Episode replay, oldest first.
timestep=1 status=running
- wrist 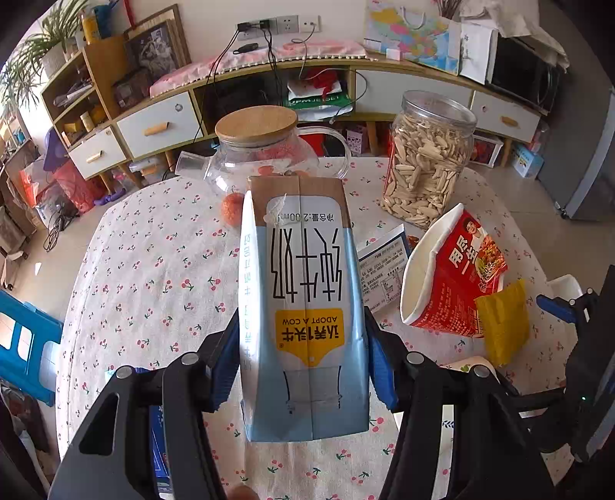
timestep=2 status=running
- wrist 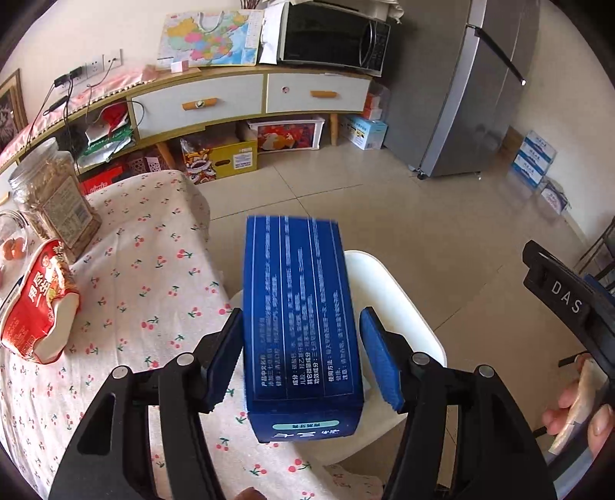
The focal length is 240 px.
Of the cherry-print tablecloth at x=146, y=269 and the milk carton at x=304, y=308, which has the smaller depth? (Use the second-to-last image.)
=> the milk carton
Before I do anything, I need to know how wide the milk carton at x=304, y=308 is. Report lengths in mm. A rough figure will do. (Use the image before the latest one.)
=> 51 millimeters
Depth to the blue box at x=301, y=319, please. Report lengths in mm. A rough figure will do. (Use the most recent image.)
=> 104 millimeters
